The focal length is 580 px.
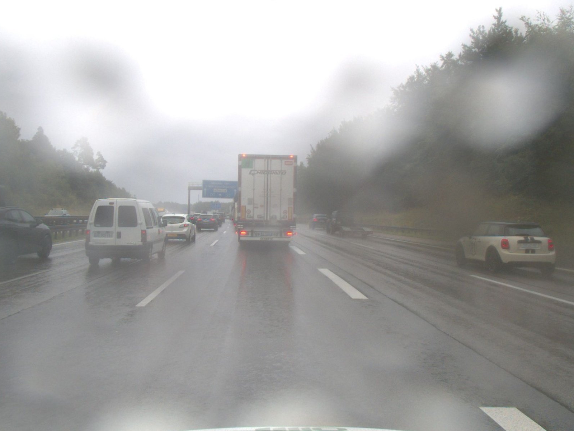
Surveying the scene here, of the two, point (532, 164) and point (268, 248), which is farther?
point (532, 164)

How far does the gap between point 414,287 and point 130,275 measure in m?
8.05

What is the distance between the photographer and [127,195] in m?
16.2

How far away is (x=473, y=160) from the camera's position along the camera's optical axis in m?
51.6

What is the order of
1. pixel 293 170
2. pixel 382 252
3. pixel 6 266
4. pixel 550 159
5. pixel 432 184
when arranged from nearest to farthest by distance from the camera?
pixel 6 266 → pixel 293 170 → pixel 550 159 → pixel 382 252 → pixel 432 184

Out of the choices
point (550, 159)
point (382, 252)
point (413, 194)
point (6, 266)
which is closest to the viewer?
point (6, 266)

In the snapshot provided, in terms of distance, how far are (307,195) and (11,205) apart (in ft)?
42.2

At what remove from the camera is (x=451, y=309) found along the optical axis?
31.6 feet

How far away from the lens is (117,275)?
16.1m

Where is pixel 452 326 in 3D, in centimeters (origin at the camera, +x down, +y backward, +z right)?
(146, -813, 231)

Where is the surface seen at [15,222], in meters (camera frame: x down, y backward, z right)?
(0.19, -15.69, -7.44)

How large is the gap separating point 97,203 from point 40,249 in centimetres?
381

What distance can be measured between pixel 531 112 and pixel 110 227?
30.7 meters

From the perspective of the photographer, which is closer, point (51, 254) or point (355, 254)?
point (51, 254)

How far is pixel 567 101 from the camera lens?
36897 mm

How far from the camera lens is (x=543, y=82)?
136 ft

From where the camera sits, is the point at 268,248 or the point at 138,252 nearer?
the point at 138,252

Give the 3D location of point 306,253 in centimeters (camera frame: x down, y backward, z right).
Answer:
(142, -2282, 77)

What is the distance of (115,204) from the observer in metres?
16.1

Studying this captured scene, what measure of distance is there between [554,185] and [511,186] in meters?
10.4

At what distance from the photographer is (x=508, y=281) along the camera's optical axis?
47.1 ft

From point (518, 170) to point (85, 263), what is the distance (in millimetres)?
30492

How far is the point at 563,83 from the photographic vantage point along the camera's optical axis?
37185mm
